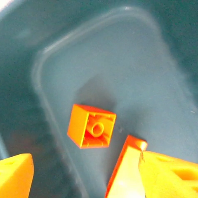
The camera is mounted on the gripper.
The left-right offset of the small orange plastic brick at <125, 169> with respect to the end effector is 1.3 inches to the right.
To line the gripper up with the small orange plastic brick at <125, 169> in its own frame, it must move 1.3 inches down.
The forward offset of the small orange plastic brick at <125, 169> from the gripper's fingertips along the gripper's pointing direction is 0.9 inches.
